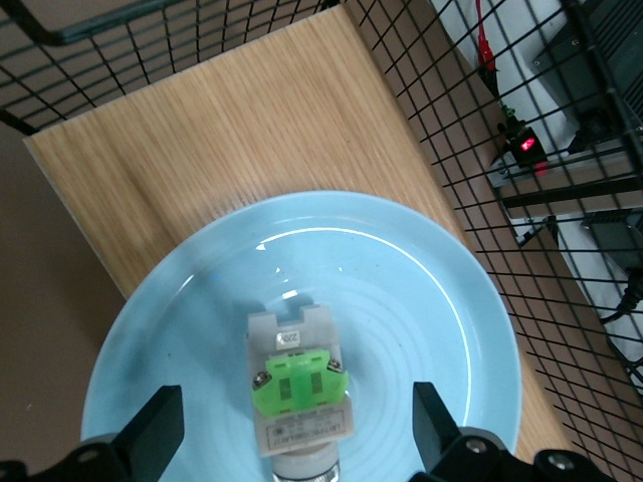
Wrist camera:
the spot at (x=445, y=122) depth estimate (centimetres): 37.6
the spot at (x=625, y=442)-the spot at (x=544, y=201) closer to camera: spot at (x=544, y=201)
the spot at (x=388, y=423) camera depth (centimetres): 18.7
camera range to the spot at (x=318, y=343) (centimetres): 15.5
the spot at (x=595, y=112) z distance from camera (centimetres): 39.6
